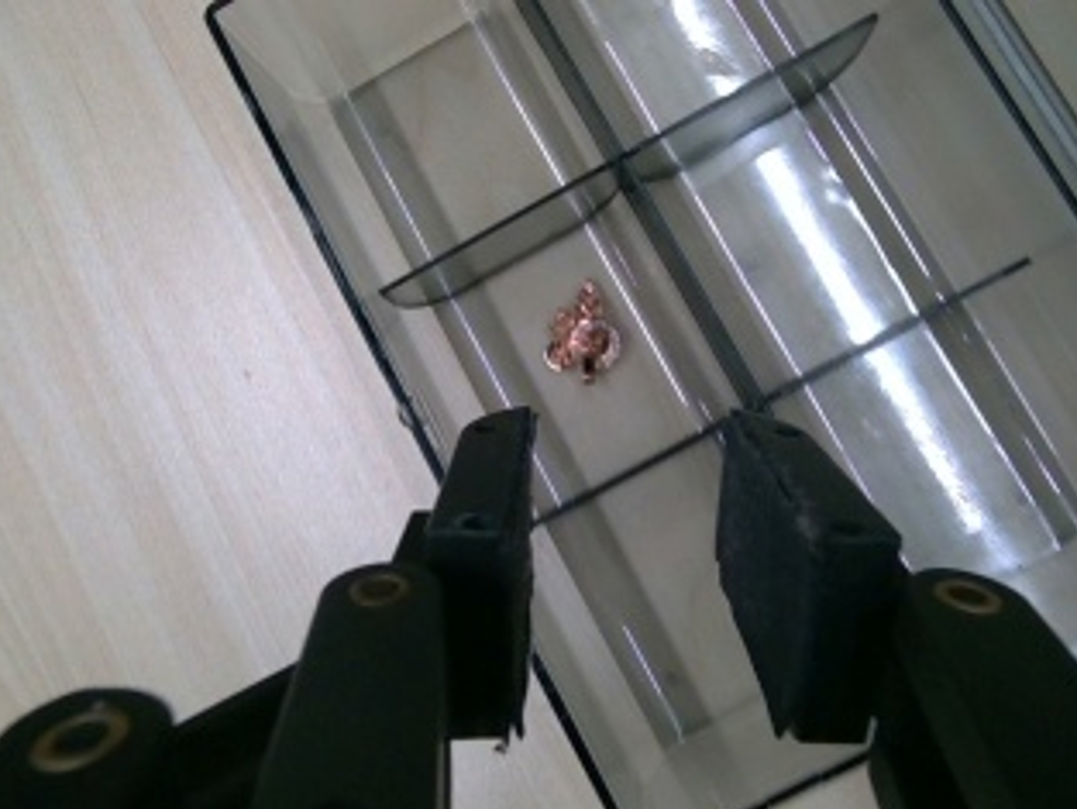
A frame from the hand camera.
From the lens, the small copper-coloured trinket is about 18.0 cm away.
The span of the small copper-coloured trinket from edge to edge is 1.8 cm.
